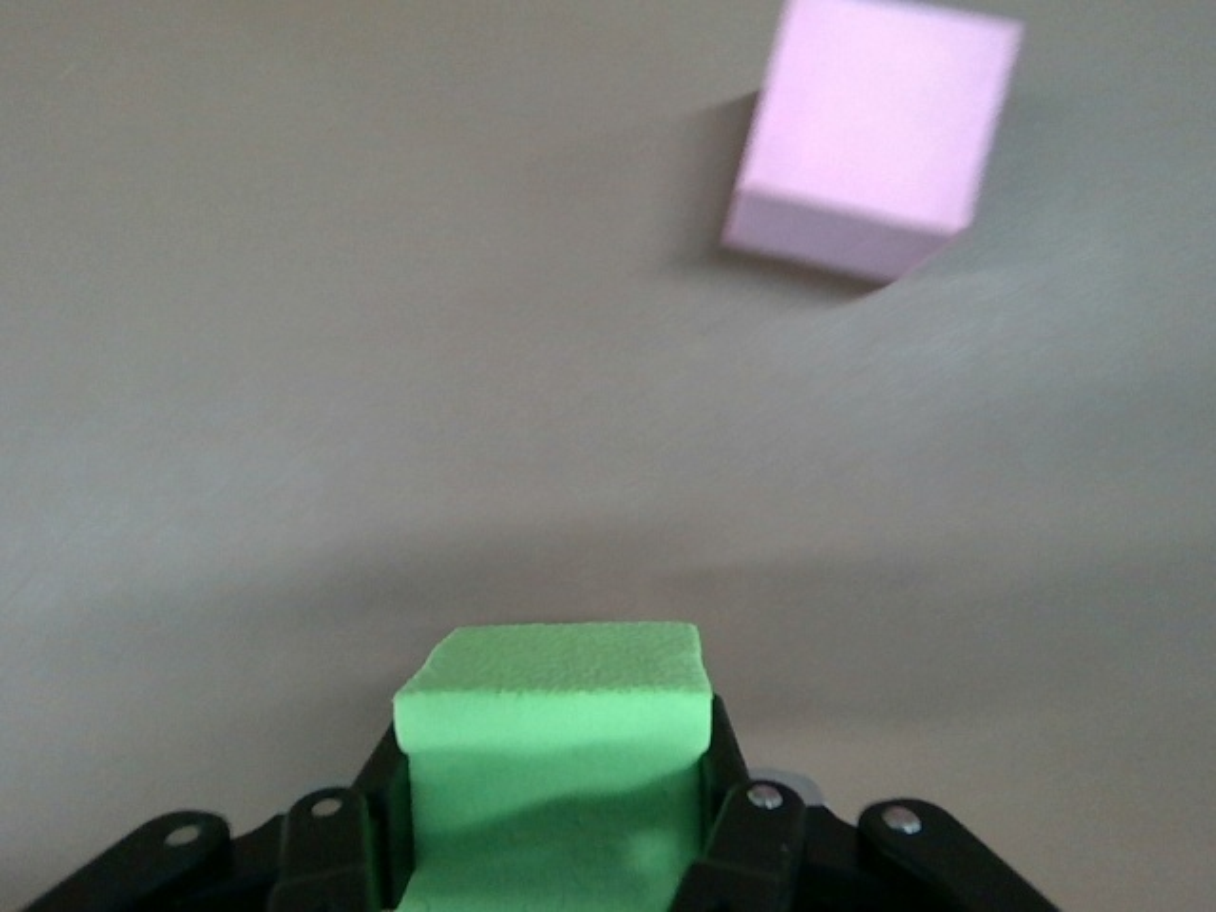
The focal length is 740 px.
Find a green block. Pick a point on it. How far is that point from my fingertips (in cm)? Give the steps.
Where the fingertips would meet: pixel (563, 726), depth ≈ 16.4 cm
Green block: pixel (555, 740), depth ≈ 12.8 cm
Forward = object depth - fingertip depth = 12.8 - 16.4 = -3.6 cm
Right of the fingertips ≈ 0.1 cm
Down from the fingertips ≈ -1.1 cm
Distance = √(forward² + right² + down²) = √((-3.6)² + 0.1² + (-1.1)²) = 3.8 cm
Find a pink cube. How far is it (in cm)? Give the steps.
Position in the image: (884, 94)
Edges: (759, 103), (985, 164)
Size in the image = √((985 - 759)² + (164 - 103)²) = 234 px
Physical size ≈ 6.4 cm
Depth = focal length · physical size / size in the image = 740 · 6.4 / 234 = 20.2 cm
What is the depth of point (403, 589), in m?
0.276
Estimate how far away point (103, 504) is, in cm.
28.3
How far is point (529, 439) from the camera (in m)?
0.272
